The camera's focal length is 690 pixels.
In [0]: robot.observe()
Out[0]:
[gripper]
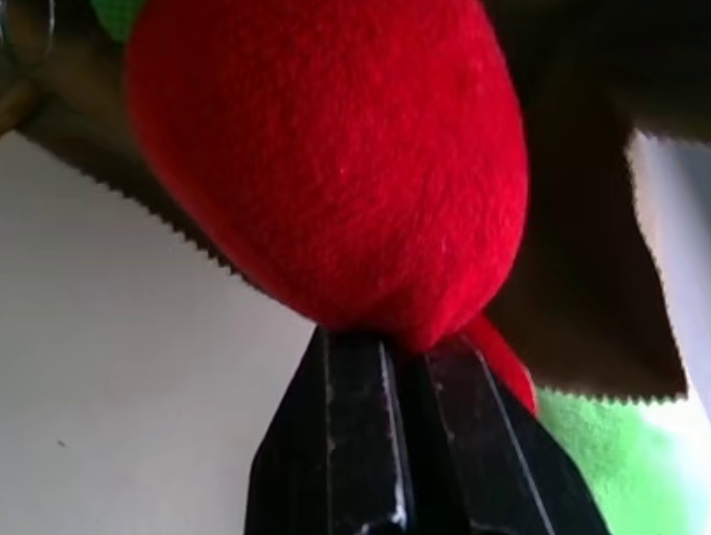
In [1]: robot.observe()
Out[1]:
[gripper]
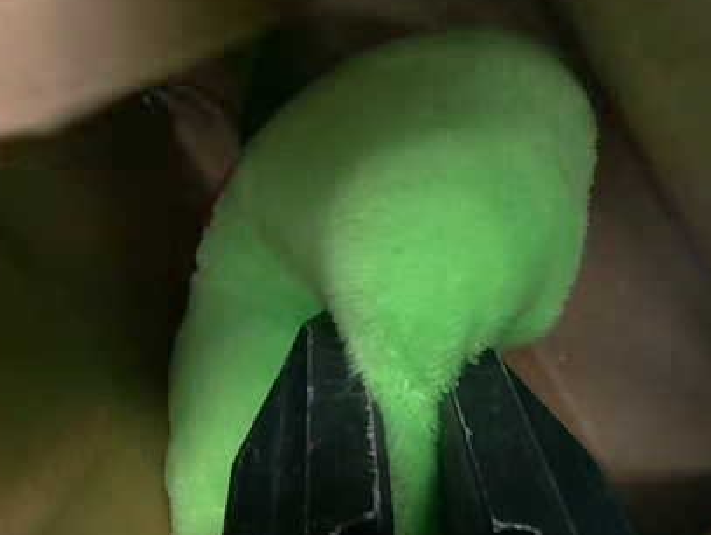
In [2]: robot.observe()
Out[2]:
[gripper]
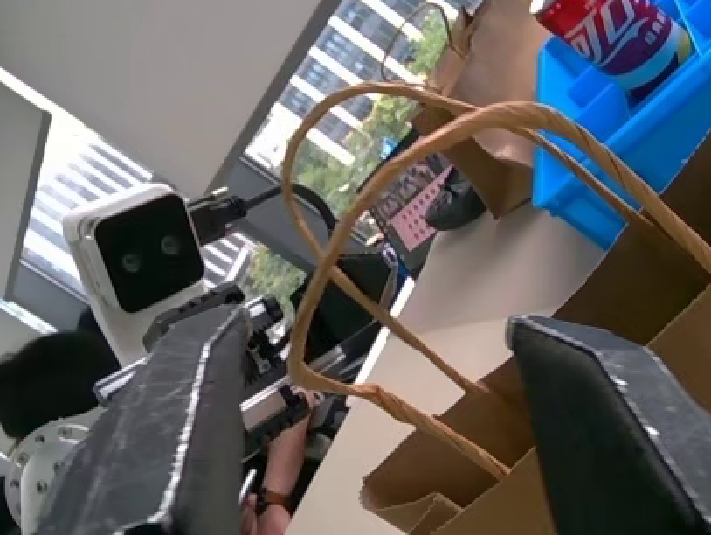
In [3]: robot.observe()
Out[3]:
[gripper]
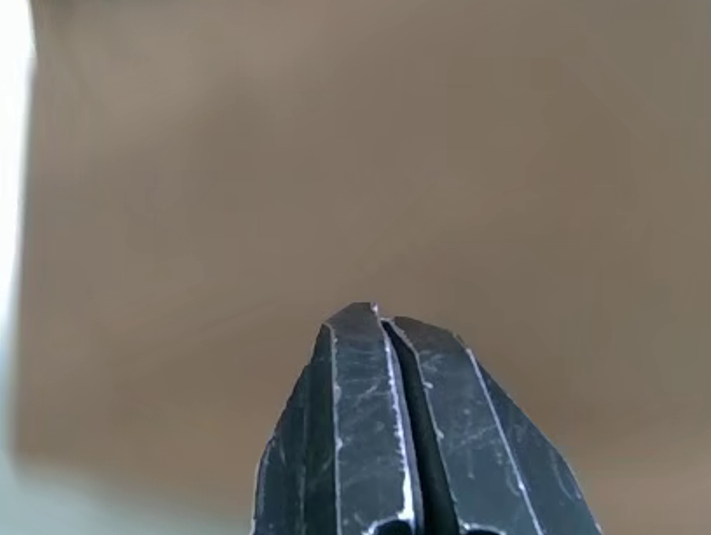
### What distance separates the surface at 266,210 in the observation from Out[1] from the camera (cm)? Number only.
10.2

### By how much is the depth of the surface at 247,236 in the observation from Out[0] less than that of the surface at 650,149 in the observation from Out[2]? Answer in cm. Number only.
35.9

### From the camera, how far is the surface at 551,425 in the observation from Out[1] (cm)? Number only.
7.3

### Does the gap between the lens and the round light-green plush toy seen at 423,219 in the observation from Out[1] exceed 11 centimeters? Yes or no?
No

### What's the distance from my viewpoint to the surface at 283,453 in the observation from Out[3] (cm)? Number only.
6.8

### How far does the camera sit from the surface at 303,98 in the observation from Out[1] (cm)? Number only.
11.1

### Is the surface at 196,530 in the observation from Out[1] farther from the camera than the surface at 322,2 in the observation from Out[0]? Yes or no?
Yes

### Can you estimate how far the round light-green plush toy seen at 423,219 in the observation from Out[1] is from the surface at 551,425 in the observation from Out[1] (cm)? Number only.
2.6

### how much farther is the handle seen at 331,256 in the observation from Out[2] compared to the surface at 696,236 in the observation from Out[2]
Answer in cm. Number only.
2.9

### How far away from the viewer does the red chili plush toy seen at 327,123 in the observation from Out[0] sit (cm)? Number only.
6.8

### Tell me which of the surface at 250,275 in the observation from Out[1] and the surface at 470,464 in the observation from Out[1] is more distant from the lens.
surface at 250,275 in the observation from Out[1]

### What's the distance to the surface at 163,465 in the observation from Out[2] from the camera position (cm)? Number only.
6.0

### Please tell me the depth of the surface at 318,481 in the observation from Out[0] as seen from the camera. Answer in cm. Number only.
6.1

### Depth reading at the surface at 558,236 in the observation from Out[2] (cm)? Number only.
58.6

